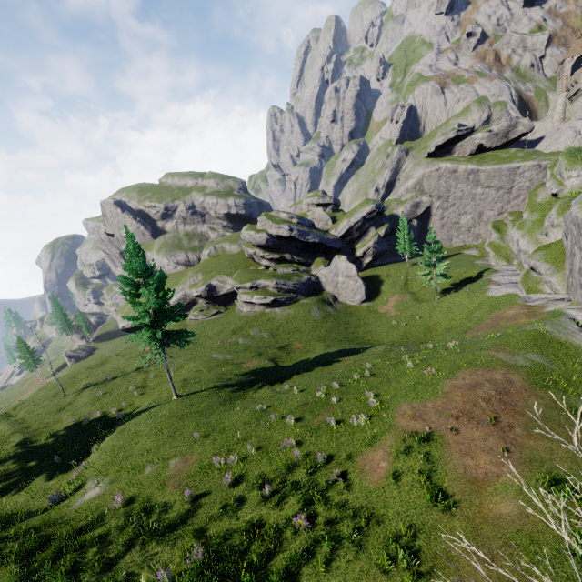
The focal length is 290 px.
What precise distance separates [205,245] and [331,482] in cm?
6483

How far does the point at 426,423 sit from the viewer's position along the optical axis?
50.1 ft

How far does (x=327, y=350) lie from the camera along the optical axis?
34625 millimetres

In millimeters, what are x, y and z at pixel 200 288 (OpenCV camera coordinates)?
(-16528, -415, 53156)

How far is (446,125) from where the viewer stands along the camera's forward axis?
236ft

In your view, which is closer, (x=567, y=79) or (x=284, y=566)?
(x=284, y=566)

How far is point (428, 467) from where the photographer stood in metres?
13.1

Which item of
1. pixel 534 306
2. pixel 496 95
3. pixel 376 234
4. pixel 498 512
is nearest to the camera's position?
pixel 498 512

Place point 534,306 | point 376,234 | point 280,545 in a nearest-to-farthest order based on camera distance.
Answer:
point 280,545, point 534,306, point 376,234

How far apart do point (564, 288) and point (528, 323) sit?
7.89m

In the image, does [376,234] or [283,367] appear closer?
[283,367]

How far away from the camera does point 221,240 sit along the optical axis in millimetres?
65812

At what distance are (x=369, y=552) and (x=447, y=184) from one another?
6525cm

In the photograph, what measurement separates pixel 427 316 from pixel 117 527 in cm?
3909

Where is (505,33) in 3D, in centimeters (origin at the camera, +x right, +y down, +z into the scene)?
(5796, -6977, 7875)

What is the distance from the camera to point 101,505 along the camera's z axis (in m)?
16.0

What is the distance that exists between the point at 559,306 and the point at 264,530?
26377 millimetres

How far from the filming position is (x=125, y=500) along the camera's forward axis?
15875 millimetres

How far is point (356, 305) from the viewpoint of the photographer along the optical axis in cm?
5059

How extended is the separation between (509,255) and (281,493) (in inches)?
1980

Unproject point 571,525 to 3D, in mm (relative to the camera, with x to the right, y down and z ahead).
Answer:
(9136, 7626, 9477)

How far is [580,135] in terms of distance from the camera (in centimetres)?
5000

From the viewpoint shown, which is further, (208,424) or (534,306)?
(534,306)
